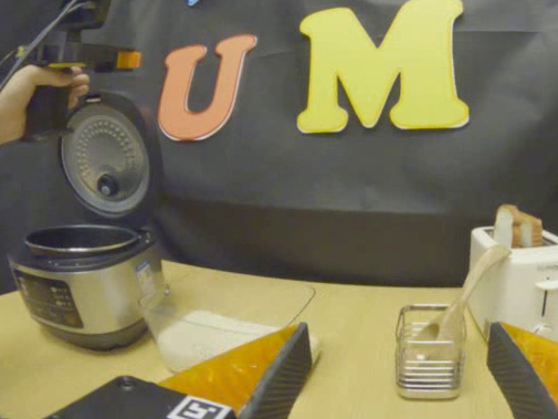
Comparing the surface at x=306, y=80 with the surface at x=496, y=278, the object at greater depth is the surface at x=306, y=80.
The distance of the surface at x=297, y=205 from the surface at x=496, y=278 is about 0.445 metres.
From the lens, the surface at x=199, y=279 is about 0.825 metres away.
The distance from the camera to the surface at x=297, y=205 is 0.751 metres.
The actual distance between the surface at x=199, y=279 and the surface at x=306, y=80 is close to 0.551 metres.
